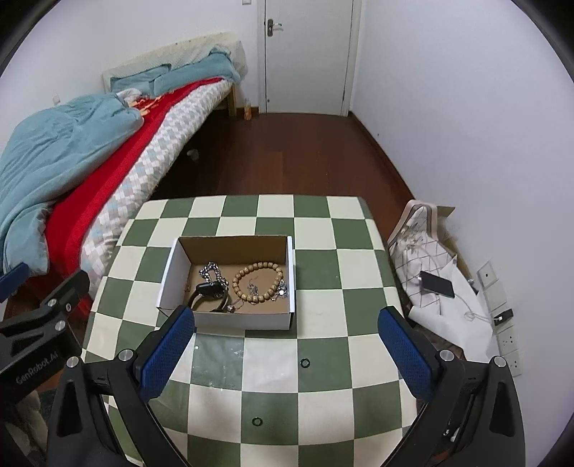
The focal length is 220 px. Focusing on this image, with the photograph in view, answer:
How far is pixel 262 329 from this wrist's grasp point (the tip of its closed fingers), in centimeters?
19.3

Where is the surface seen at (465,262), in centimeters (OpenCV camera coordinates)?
(72.9, 7.2, 67.5)

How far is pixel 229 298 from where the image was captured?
332mm

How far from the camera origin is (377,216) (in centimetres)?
108.6

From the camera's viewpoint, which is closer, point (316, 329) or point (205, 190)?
point (316, 329)

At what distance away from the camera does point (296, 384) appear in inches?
10.04

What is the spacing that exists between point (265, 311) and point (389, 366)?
20.8 centimetres

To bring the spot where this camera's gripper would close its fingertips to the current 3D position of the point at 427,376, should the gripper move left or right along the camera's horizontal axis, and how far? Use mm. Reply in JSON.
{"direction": "right", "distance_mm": 51}

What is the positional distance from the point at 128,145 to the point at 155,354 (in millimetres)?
853

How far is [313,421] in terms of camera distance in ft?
0.722

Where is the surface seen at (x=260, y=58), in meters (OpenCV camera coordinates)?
(-0.228, -1.712, 1.498)

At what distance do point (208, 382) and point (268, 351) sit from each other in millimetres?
98

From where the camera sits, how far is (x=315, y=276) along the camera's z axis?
361mm

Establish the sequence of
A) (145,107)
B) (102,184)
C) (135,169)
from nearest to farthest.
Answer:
(102,184)
(135,169)
(145,107)

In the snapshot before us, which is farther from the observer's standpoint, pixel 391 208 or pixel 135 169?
pixel 391 208

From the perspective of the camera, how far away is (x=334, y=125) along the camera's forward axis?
5.974ft

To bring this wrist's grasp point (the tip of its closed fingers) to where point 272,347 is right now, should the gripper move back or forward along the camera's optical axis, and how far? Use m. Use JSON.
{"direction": "forward", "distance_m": 0.158}

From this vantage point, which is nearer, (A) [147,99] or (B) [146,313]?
(B) [146,313]

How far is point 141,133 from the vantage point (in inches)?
25.87

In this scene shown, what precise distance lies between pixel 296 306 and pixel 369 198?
3.356ft

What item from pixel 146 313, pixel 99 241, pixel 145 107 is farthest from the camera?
pixel 145 107

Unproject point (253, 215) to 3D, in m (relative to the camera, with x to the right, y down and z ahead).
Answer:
(-0.066, -0.058, 0.444)

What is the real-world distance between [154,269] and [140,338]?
0.438ft

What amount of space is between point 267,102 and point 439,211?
76.04 inches

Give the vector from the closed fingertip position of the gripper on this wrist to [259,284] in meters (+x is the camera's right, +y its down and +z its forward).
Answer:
(-0.043, 0.027, 0.219)

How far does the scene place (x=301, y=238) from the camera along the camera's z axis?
0.409 meters

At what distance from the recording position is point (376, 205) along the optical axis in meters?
1.137
